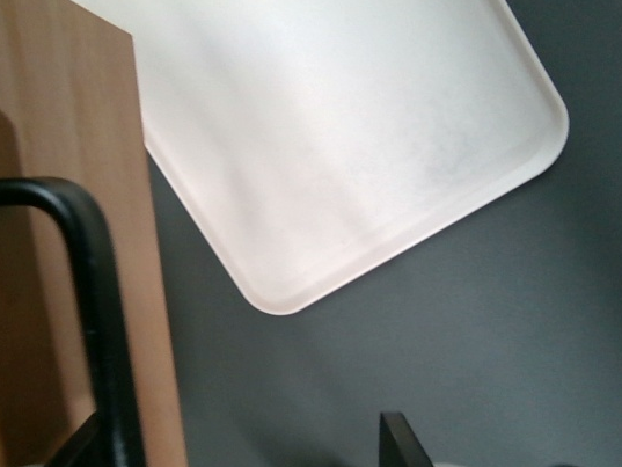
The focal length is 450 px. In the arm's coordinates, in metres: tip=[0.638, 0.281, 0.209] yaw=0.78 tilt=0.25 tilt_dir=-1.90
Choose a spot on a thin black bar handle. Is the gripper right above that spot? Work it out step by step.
Thin black bar handle: at (64, 199)
Where the gripper would land: (320, 269)
Error right in the image ≈ -0.037 m
Error up in the image ≈ 0.079 m
Image right, in the arm's axes = (cos(yaw), sin(yaw)) = (cos(0.78), sin(0.78)) = (0.711, 0.703)
Image up, in the arm's axes = (-sin(yaw), cos(yaw)) = (-0.703, 0.711)
Move = error right × image right + error up × image up = -0.037 × (0.711, 0.703) + 0.079 × (-0.703, 0.711) = (-0.082, 0.030) m
Target = tip + move = (0.638, 0.281) + (-0.082, 0.030) = (0.556, 0.311) m
Length of the move = √((-0.082)² + 0.030²) = 0.087 m
Lined up (within 0.02 m)? 0.087 ≥ 0.02, so no
